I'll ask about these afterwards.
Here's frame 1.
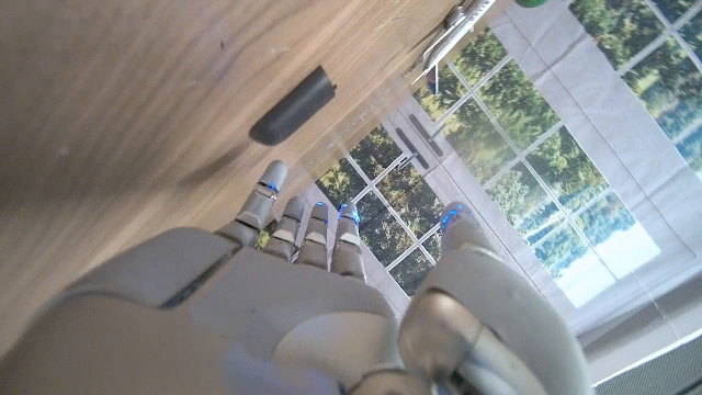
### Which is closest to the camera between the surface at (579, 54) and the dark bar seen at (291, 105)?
The dark bar seen at (291, 105).

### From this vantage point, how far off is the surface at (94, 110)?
7.9 centimeters.

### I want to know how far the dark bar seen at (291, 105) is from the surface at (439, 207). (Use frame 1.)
55.1 centimeters.

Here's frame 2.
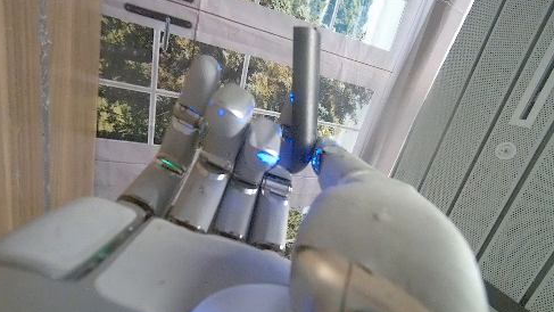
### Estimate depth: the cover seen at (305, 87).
11.9 centimeters.

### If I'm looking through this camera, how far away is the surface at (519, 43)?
112.6 centimeters.

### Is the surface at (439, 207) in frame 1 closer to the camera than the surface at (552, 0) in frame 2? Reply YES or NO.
YES.

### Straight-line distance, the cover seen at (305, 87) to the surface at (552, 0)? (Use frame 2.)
148.0 centimeters.

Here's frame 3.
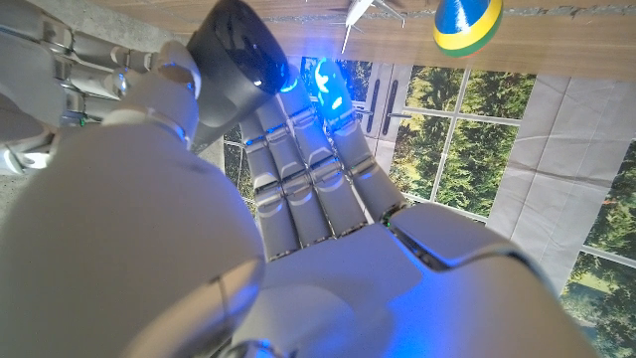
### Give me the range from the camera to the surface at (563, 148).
41.7 centimeters.

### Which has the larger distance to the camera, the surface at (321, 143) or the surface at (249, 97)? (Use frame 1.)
The surface at (321, 143).

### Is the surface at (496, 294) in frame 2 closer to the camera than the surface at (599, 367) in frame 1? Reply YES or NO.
NO.

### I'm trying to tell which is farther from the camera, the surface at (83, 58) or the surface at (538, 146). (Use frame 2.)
The surface at (538, 146).

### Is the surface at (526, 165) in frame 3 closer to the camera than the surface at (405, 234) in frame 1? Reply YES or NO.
YES.

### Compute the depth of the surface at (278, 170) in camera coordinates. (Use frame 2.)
12.8 centimeters.

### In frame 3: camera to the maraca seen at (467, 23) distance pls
19.6 centimeters.

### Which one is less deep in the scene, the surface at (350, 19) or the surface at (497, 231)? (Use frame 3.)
The surface at (350, 19).

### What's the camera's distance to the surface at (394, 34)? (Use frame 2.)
71.5 centimeters.

